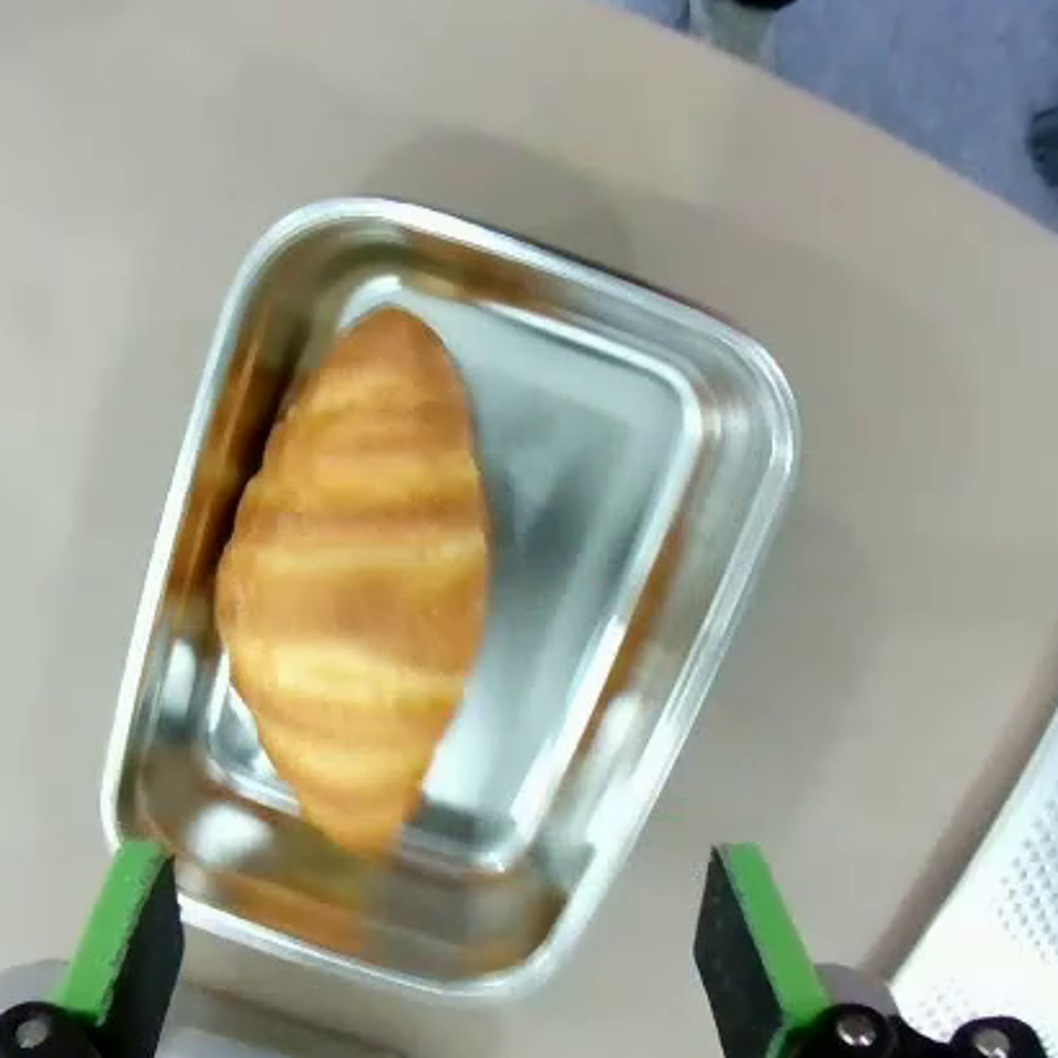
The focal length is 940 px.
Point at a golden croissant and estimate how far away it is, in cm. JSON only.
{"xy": [353, 562], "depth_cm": 21.4}
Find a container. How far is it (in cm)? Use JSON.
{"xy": [634, 418], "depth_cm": 23.9}
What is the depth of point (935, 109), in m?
0.955
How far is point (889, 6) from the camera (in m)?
0.928
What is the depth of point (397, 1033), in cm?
31.1
